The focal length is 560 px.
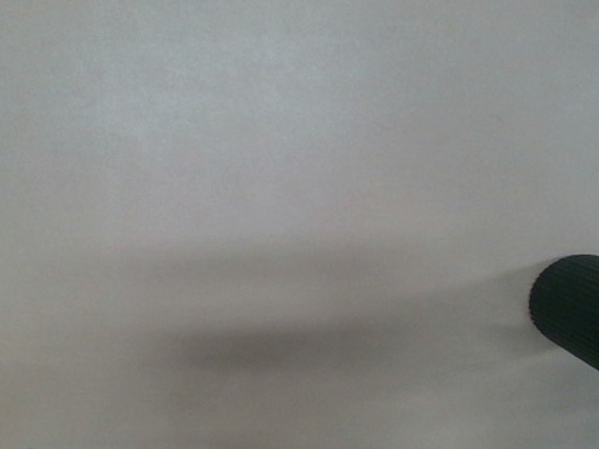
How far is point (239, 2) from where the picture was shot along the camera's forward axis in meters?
0.511

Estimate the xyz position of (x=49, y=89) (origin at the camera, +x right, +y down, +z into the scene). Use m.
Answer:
(-0.233, -0.126, 0.503)

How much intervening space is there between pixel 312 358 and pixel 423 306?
0.123 m

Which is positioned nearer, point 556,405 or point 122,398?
point 122,398

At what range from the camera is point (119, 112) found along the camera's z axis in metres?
0.512

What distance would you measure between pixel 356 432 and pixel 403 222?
22.6cm

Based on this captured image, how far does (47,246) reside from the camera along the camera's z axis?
20.50 inches

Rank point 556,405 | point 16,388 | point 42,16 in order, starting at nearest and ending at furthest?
point 42,16
point 16,388
point 556,405

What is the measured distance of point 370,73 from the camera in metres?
0.532

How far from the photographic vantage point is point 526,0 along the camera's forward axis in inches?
21.16

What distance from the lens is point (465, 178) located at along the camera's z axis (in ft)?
1.817

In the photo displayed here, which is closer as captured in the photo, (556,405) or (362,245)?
(362,245)

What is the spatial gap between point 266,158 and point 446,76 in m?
0.182

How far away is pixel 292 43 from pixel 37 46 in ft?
0.768

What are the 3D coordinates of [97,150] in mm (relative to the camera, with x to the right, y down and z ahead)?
(-191, -70, 514)

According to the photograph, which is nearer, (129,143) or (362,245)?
(129,143)

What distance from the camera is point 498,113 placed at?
54.9cm

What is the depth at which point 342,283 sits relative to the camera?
0.556 metres

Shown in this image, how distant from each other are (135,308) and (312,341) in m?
0.182

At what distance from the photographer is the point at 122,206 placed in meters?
0.523

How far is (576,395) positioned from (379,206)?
0.294 meters

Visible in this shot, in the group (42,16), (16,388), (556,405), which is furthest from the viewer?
(556,405)

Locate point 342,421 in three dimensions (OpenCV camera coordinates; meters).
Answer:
(0.045, 0.207, 0.575)
